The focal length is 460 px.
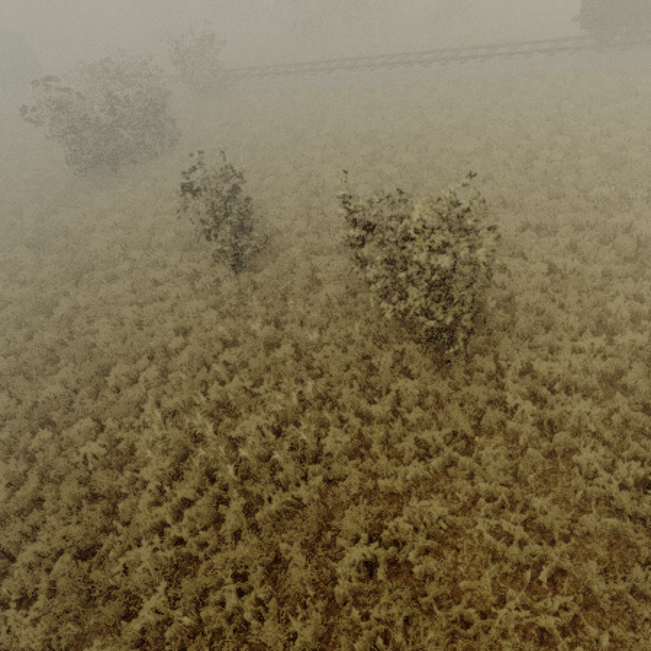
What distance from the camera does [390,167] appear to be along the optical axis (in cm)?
1576

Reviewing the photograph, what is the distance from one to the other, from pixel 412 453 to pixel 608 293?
18.5 ft

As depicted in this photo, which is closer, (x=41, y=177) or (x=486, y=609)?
(x=486, y=609)

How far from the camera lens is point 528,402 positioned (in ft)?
26.1

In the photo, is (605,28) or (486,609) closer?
(486,609)

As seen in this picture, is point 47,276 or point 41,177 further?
point 41,177

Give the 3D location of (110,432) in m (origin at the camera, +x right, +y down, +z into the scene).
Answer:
(-4.50, 2.21, 10.94)

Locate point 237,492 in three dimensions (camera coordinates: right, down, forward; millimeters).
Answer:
(-1448, 2810, 8668)

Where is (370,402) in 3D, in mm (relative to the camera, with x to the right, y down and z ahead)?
(986, 1532, 9763)

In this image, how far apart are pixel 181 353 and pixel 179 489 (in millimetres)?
3467

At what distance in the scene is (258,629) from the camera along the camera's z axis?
7.05 m

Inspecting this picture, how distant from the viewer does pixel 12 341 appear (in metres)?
14.5

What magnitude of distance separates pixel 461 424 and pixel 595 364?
110 inches

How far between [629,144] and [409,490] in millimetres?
12932

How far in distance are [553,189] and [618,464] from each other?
852cm

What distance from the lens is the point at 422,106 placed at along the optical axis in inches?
789

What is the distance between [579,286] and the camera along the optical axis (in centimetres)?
968

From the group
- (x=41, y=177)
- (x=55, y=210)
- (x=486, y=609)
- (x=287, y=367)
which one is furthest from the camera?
(x=41, y=177)

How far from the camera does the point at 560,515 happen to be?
22.3ft

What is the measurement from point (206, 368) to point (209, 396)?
114 cm

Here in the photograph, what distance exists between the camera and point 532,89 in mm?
17773

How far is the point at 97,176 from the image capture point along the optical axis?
23.6m

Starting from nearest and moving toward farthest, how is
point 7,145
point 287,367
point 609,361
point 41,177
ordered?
point 609,361
point 287,367
point 41,177
point 7,145
